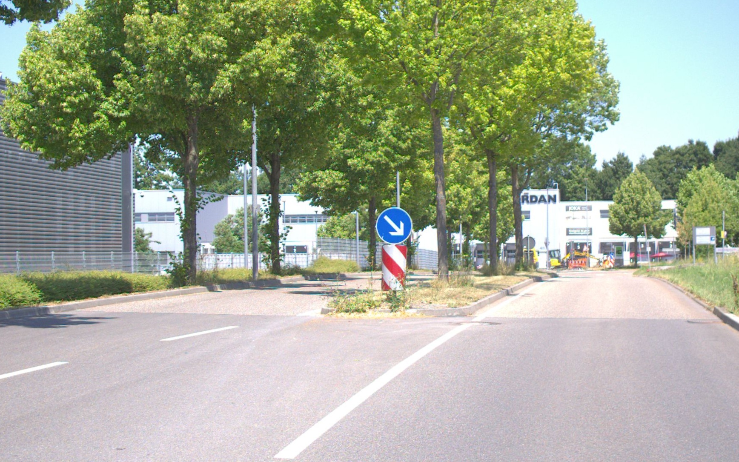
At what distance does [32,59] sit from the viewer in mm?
32775

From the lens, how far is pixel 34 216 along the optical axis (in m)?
53.5

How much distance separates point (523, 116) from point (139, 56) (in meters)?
13.1

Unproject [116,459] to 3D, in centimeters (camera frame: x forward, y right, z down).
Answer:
(877, -153, 136)

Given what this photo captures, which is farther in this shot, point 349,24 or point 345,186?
point 345,186

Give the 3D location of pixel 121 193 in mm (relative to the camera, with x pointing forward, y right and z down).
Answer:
(62878, -10680, -1600)

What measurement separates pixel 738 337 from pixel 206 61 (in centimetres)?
1530

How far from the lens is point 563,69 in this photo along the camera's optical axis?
42.6m

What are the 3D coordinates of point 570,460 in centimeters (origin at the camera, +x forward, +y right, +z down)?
(929, 128, 145)

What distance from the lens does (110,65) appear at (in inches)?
1341

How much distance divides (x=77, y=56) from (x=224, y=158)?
10121 mm

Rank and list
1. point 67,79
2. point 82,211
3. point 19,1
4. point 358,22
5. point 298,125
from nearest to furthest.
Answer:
1. point 19,1
2. point 358,22
3. point 67,79
4. point 298,125
5. point 82,211

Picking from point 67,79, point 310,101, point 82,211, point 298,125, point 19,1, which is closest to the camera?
point 19,1

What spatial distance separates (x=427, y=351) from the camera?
52.8ft

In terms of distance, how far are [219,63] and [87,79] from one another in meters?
3.33

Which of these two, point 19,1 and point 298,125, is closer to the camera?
point 19,1

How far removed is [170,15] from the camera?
1197 inches

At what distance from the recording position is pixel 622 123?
57.4m

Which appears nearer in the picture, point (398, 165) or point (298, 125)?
point (298, 125)

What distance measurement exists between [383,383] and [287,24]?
72.7 ft

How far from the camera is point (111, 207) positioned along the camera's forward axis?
61.8m

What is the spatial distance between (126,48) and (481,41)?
8511 mm

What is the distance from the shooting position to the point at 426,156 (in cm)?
6077
